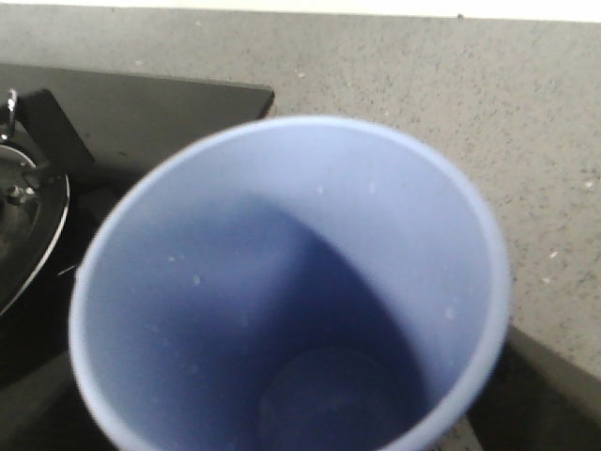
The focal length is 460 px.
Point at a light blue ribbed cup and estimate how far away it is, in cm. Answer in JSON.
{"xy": [295, 288], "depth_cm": 14.7}
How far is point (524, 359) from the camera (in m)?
0.086
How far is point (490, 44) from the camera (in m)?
0.303
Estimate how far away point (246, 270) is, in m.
0.132
